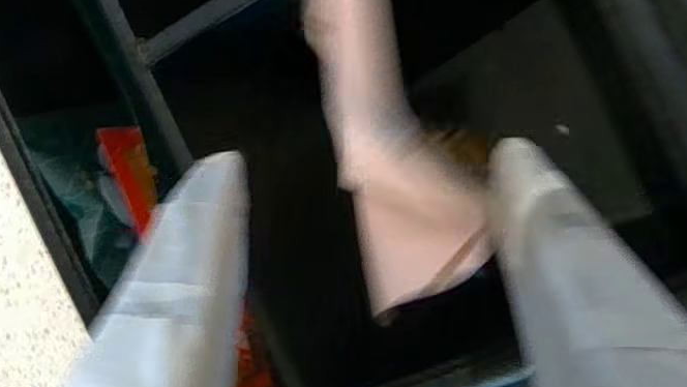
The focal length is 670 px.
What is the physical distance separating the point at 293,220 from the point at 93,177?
0.140 feet

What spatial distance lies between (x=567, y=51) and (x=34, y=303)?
271 mm

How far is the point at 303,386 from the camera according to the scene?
126 millimetres

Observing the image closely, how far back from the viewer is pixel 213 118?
137 mm

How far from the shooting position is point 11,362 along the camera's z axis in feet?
1.121

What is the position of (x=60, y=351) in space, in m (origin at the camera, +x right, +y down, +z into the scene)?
(-0.138, 0.076, 0.316)

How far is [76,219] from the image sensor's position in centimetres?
13.6

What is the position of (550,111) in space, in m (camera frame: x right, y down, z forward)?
(0.049, -0.020, 0.163)

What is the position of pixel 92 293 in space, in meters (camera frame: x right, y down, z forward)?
(-0.053, 0.021, 0.138)

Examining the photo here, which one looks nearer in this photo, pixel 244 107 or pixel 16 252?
pixel 244 107

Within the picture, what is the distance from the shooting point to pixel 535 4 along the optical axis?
0.158m

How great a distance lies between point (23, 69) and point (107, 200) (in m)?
0.037

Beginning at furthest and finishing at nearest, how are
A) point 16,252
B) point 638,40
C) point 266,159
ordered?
point 16,252, point 266,159, point 638,40

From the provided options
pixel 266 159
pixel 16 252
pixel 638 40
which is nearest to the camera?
pixel 638 40

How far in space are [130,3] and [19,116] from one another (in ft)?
0.113

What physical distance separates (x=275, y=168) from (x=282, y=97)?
0.020 metres

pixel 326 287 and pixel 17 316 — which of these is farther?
pixel 17 316

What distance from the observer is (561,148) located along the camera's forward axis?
165mm

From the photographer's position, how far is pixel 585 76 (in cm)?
15.8

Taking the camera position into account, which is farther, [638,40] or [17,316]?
[17,316]

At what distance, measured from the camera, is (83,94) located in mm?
145

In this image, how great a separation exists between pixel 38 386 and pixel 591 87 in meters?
0.305

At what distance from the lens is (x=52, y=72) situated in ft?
0.484
